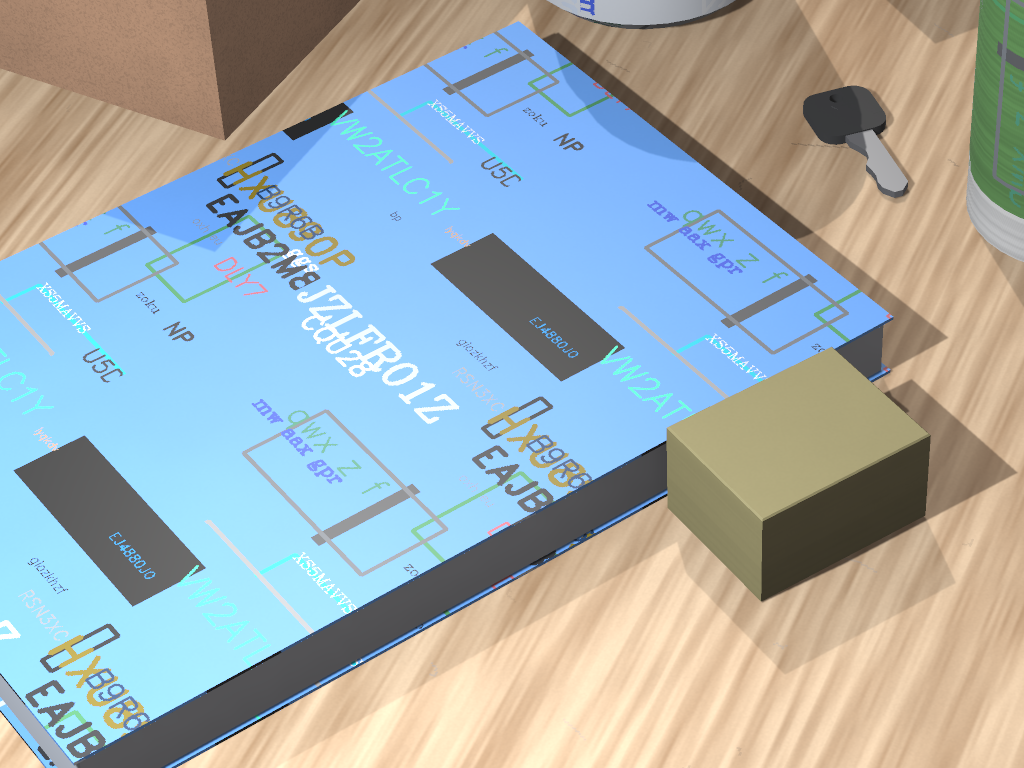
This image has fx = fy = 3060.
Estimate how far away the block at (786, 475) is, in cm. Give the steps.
Real size ≈ 6.1 cm
Opposite edges: (688, 527), (905, 414)
Size in pixels = √((905 − 688)² + (527 − 414)²) = 245 px
Distance from the camera = focal length × real size ÷ size in pixels = 3060 × 6.1 ÷ 245 = 76.2 cm
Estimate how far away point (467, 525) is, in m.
0.75
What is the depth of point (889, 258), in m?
0.85
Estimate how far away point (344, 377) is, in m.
0.79
